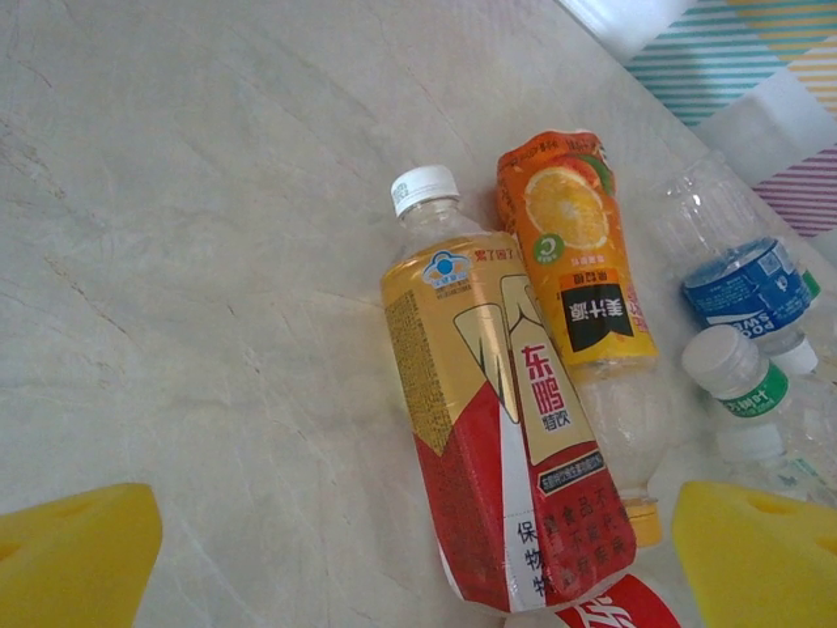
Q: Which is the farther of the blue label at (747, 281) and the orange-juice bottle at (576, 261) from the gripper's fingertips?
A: blue label
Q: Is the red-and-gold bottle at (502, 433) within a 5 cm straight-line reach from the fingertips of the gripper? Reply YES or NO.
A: NO
